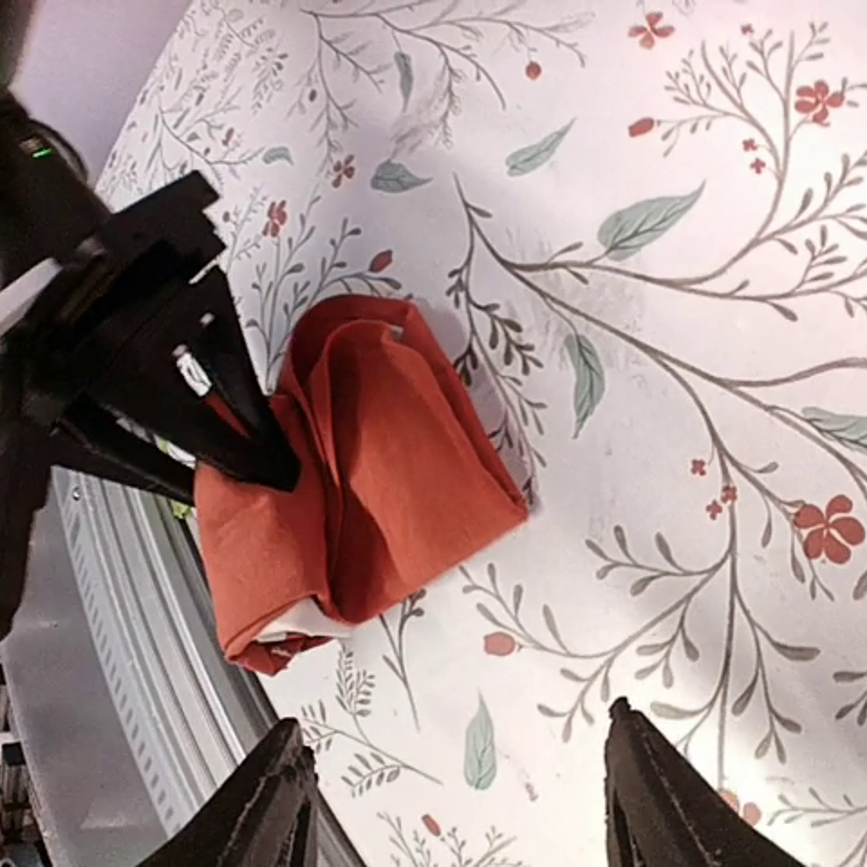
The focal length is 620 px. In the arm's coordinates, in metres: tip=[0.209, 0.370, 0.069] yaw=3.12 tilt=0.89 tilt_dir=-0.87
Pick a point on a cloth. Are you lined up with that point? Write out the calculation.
Cloth: pixel (405, 488)
Spot straight below the gripper: (616, 673)
Error right in the picture: about -0.058 m
Error up in the picture: about 0.050 m
Picture right, in the arm's axes = (cos(yaw), sin(yaw)) = (cos(3.12), sin(3.12)) = (-1.000, 0.022)
Picture up, in the arm's axes = (-sin(yaw), cos(yaw)) = (-0.022, -1.000)
Move = error right * picture right + error up * picture up = -0.058 * (-1.000, 0.022) + 0.050 * (-0.022, -1.000) = (0.057, -0.051) m
New position = tip + move = (0.209, 0.370) + (0.057, -0.051) = (0.266, 0.319) m
Length of the move = sqrt(0.057^2 + (-0.051)^2) = 0.076 m
Lined up (within 0.02 m)? 0.076 >= 0.02, so no
